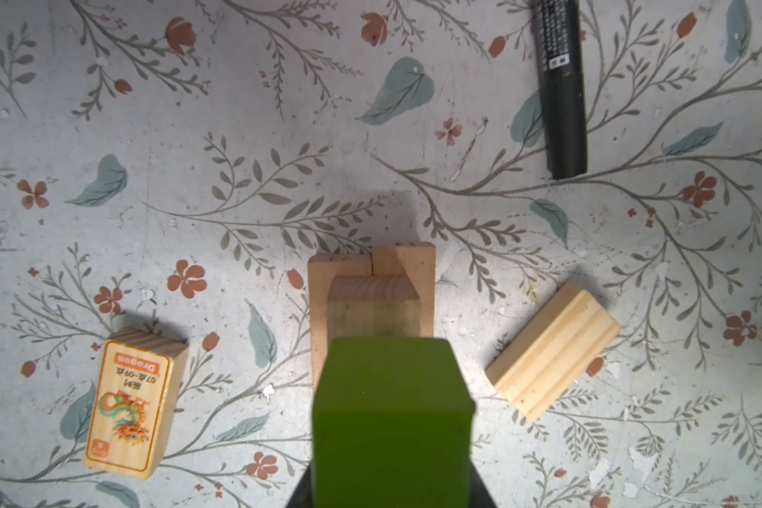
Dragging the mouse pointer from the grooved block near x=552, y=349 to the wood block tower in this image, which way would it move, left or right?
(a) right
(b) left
b
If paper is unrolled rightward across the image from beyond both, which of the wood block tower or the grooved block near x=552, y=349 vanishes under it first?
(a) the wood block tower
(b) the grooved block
a
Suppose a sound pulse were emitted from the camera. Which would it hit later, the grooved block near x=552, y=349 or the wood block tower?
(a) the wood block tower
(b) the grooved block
b
